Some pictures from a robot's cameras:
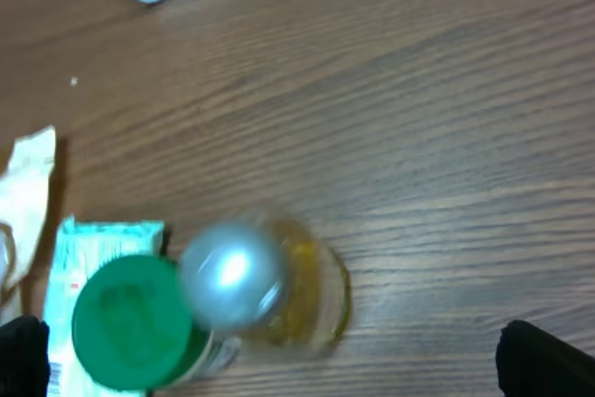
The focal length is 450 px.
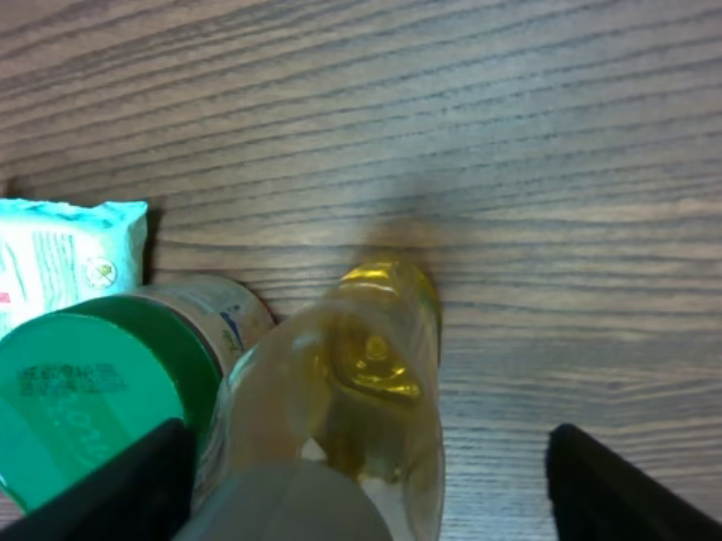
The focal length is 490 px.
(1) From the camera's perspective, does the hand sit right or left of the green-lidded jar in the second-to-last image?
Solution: right
